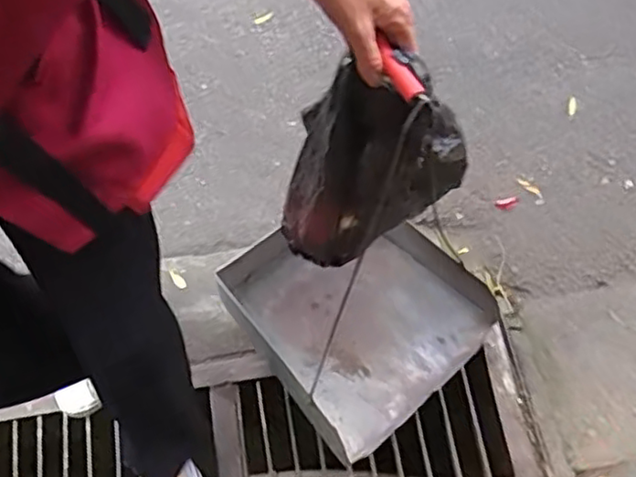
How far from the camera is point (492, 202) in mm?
1286

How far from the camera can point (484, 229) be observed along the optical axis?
4.082 ft

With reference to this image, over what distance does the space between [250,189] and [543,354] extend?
0.62 m

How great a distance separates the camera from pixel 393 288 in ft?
3.56

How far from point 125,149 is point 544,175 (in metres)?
0.99

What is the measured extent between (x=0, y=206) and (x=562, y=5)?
149.5cm

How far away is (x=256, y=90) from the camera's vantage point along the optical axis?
1.44 meters

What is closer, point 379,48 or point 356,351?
point 379,48

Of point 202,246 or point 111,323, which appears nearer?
point 111,323

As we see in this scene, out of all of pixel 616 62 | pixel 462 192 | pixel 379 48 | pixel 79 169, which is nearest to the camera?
pixel 79 169

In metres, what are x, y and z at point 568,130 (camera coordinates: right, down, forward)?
(0.526, -0.227, 1.376)

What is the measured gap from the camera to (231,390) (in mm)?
1073

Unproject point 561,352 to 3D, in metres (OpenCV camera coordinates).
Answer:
(0.415, 0.194, 1.119)

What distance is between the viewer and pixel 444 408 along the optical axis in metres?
1.06

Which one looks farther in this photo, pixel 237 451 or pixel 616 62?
pixel 616 62

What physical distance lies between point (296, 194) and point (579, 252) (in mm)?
651

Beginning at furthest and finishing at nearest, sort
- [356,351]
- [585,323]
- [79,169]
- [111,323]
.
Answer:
[585,323], [356,351], [111,323], [79,169]

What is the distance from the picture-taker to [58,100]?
47.5 centimetres

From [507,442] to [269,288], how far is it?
1.474 ft

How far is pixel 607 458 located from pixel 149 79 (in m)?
0.90

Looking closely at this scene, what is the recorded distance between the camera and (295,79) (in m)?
1.46

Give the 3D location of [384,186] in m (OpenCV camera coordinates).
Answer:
(0.064, -0.050, 0.633)

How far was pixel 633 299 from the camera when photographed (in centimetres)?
117.3
